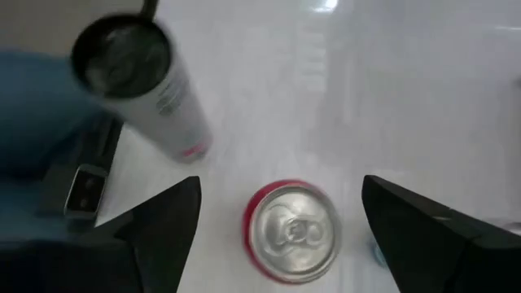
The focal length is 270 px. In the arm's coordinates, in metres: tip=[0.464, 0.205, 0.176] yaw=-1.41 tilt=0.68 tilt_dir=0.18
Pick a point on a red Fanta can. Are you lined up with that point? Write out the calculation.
Red Fanta can: pixel (295, 230)
Where the gripper would land if it went straight down: (279, 205)
Error right in the image ~ 0.009 m
Error up in the image ~ -0.015 m
Image right, in the arm's axes = (cos(yaw), sin(yaw)) = (cos(-1.41), sin(-1.41)) = (0.160, -0.987)
Image up, in the arm's axes = (-sin(yaw), cos(yaw)) = (0.987, 0.160)
Move = error right * image right + error up * image up = 0.009 * (0.160, -0.987) + (-0.015) * (0.987, 0.160) = (-0.013, -0.011) m
New position = tip + move = (0.464, 0.205) + (-0.013, -0.011) = (0.451, 0.194) m
Length of the move = sqrt((-0.013)**2 + (-0.011)**2) = 0.017 m
Lined up (within 0.02 m)? 0.017 < 0.02, so yes
